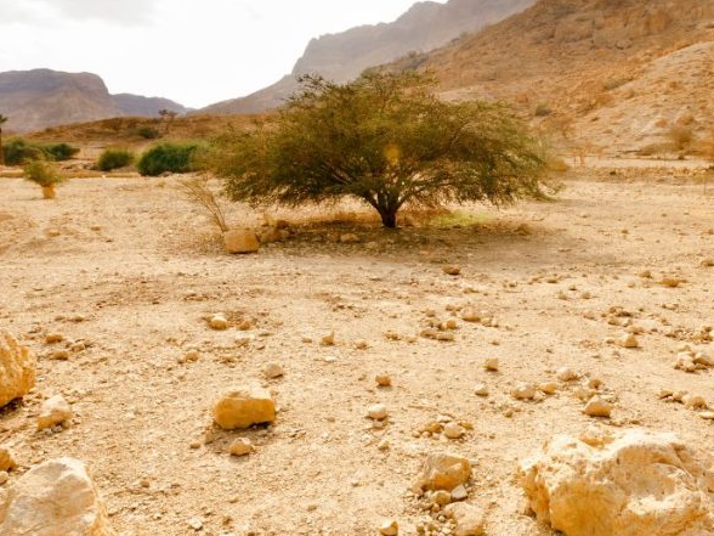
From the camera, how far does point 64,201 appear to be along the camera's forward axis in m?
15.5

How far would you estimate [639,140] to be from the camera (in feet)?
91.6

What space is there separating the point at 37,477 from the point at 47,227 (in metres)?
9.85

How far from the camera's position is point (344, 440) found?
10.7 feet

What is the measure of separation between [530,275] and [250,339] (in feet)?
13.0

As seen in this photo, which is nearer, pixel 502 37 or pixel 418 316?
pixel 418 316

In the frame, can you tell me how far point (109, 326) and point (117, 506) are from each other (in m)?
2.82

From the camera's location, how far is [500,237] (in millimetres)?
10383

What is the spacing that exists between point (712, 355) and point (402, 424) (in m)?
2.61

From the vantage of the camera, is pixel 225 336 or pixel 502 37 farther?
pixel 502 37

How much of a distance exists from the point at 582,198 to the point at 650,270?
8748 millimetres

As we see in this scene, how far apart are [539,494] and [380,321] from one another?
316cm

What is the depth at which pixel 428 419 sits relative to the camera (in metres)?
3.45

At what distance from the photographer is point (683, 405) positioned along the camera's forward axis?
11.4 ft

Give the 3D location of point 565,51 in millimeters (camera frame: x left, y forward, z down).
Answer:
(-20435, 56911, -21169)

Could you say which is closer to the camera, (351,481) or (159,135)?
(351,481)

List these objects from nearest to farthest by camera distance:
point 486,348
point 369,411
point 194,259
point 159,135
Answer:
point 369,411 → point 486,348 → point 194,259 → point 159,135

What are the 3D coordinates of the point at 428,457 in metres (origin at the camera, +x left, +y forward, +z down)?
(-0.34, 2.83, 0.90)

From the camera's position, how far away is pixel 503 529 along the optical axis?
2.40 metres

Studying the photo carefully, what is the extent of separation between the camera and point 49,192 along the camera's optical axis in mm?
16351

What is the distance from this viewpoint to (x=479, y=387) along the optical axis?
3.84 meters

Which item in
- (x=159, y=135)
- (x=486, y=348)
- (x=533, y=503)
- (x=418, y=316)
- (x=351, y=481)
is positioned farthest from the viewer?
(x=159, y=135)

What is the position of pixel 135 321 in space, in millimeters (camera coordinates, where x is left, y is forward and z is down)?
(1871, 5507, 462)
